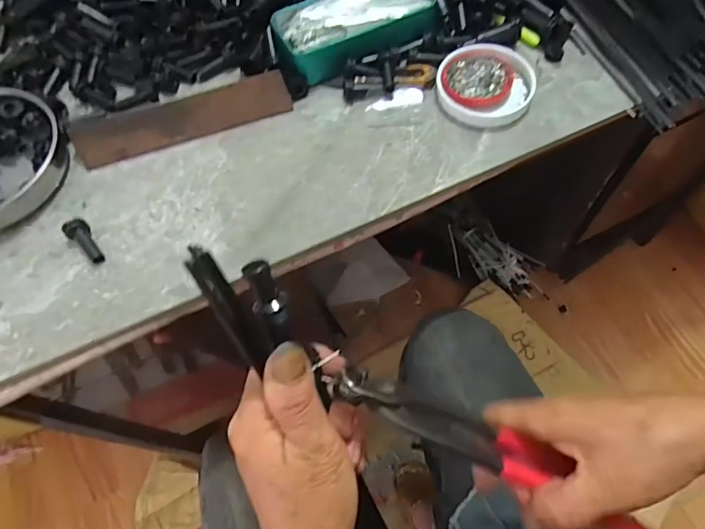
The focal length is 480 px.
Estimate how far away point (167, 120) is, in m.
0.412
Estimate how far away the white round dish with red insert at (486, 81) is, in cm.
44.4
